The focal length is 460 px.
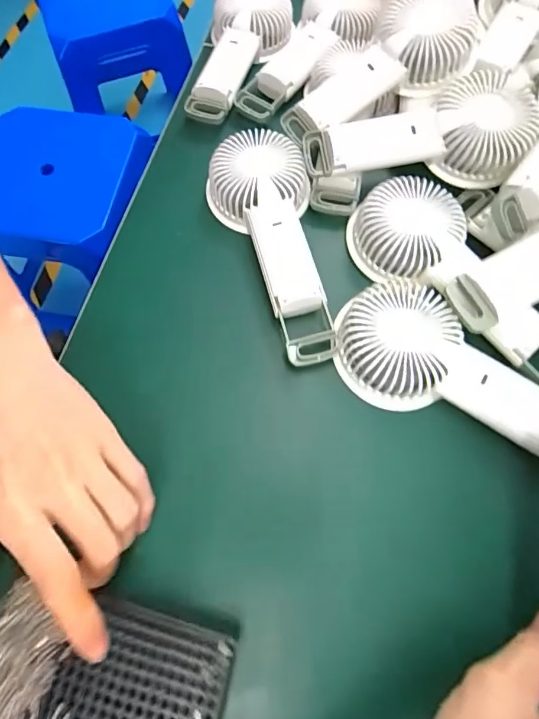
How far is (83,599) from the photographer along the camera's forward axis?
0.821 ft

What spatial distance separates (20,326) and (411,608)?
12.39 inches

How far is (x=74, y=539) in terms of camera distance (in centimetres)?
25.7

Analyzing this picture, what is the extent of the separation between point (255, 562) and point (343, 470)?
0.095 meters

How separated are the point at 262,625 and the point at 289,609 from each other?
22 mm

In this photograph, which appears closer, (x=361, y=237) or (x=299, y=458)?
(x=361, y=237)

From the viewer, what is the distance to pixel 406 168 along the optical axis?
0.353 metres

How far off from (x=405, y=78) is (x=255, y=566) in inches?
16.03

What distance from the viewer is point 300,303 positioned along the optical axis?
33.7 centimetres

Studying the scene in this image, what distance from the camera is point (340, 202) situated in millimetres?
369

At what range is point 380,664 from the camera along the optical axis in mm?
342

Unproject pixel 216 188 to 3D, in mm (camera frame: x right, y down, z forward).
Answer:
(-43, -145, 362)

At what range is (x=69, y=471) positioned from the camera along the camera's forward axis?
262 millimetres

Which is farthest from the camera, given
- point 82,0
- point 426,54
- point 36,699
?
point 82,0

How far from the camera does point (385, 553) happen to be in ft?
1.199

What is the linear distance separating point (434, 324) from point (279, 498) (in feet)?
0.607

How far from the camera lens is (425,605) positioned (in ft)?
1.138

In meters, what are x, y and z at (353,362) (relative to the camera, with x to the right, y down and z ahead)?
(0.060, -0.002, 0.336)

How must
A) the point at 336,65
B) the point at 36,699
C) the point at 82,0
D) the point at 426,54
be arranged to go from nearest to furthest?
1. the point at 36,699
2. the point at 426,54
3. the point at 336,65
4. the point at 82,0

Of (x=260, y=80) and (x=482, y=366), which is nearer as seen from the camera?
(x=482, y=366)

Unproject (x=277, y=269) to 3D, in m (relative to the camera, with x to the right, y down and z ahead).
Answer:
(0.007, -0.072, 0.345)

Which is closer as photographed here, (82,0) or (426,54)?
(426,54)

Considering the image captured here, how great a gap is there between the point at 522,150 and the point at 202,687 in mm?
403
